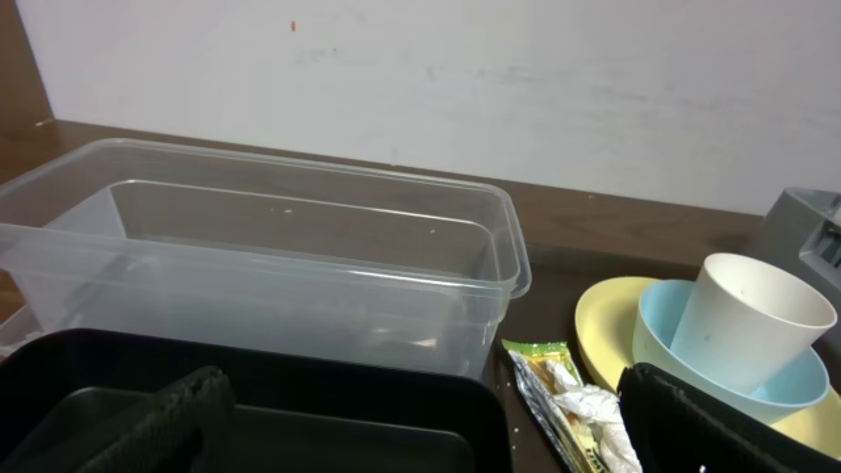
How big is the sideways gap from the hand to the bowl seen at (795, 388), and which way?

24cm to the right

Break down the path from the hand to the black tray seen at (331, 415) into its three gripper-frame parts.

6cm to the left, then 14cm down, then 12cm forward

How far past the fingertips, in the pointing direction, is the bowl seen at (795, 388)?

13cm

